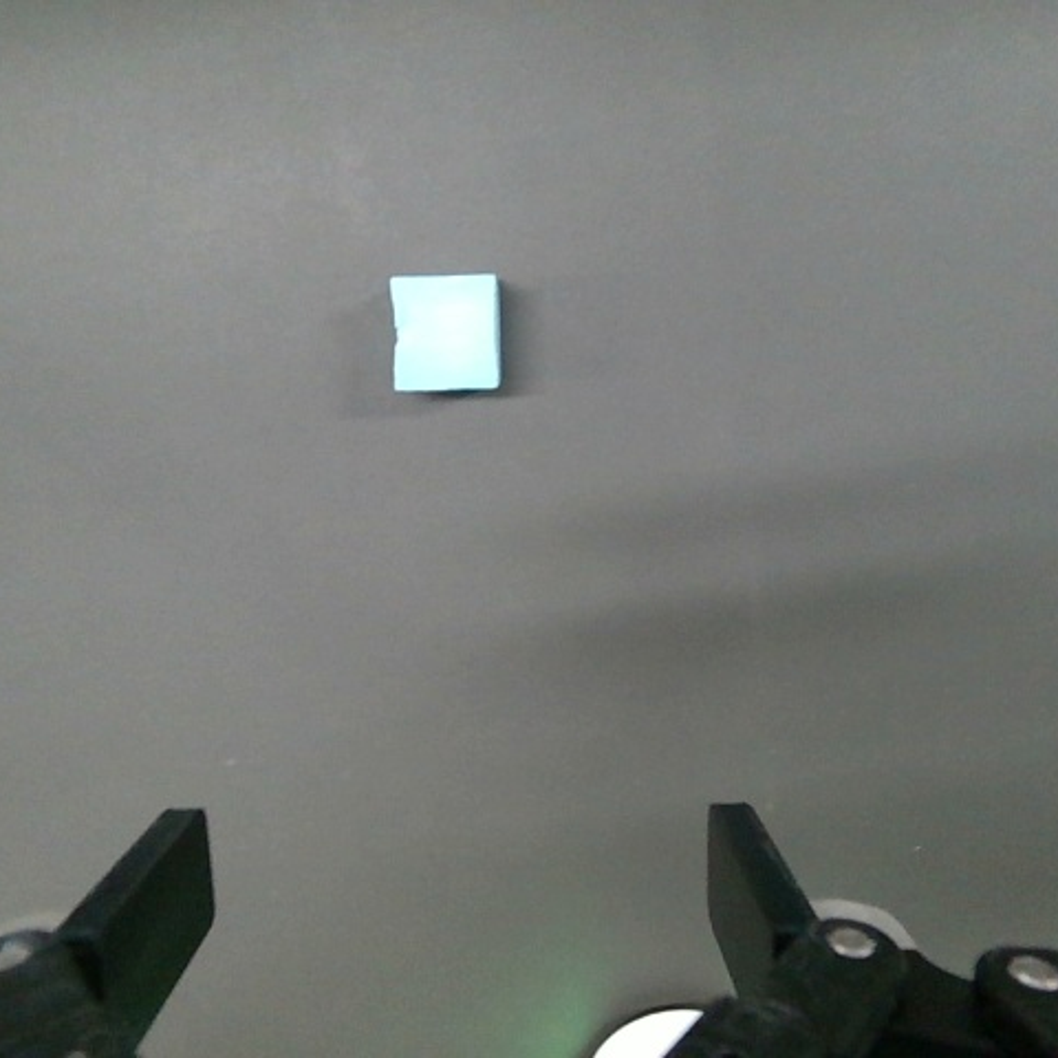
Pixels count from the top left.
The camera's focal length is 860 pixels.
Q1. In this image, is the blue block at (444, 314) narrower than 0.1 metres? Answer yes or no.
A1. Yes

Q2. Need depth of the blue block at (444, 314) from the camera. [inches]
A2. 18.9 inches

